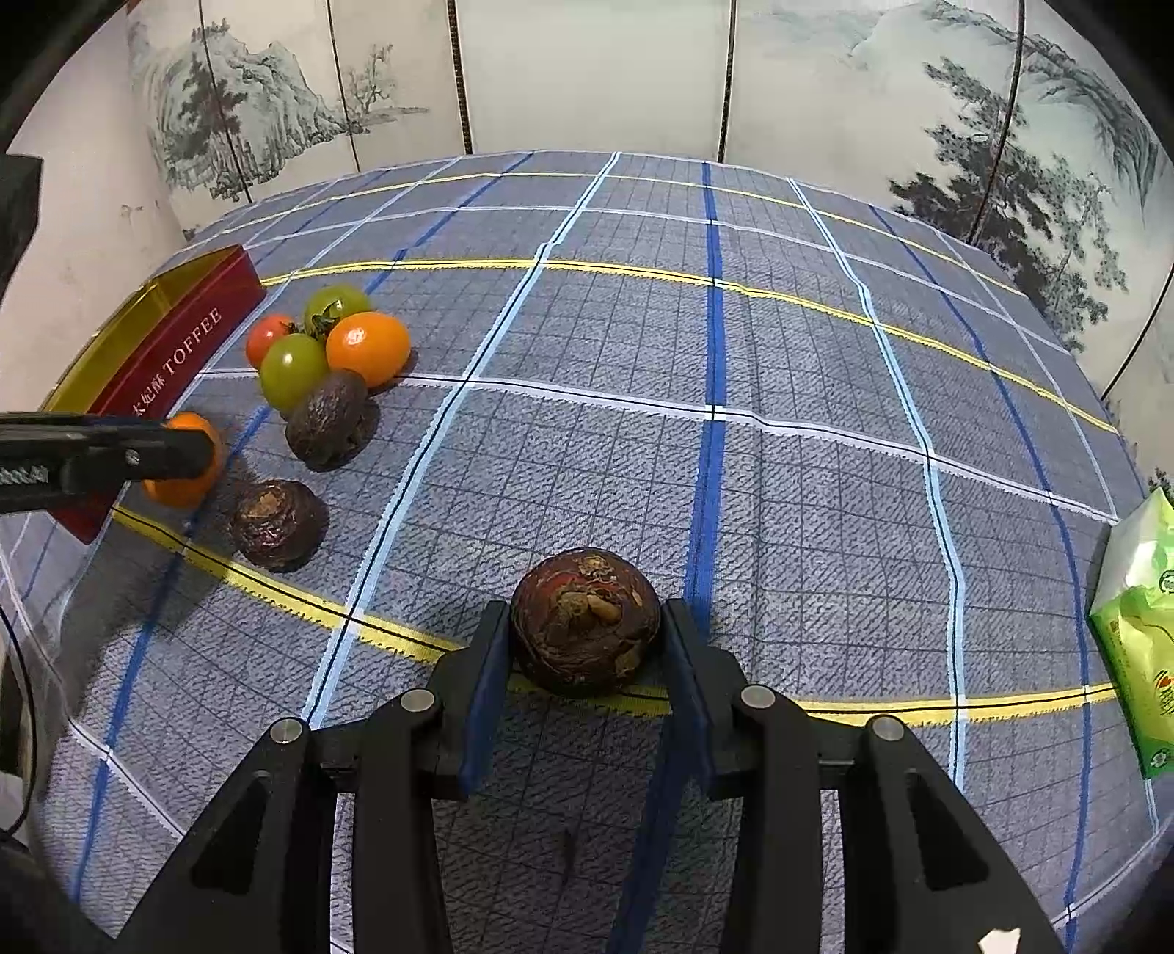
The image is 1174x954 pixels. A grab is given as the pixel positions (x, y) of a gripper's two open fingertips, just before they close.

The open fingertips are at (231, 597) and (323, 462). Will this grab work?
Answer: No

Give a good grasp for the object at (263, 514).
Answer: [[219, 530], [371, 544]]

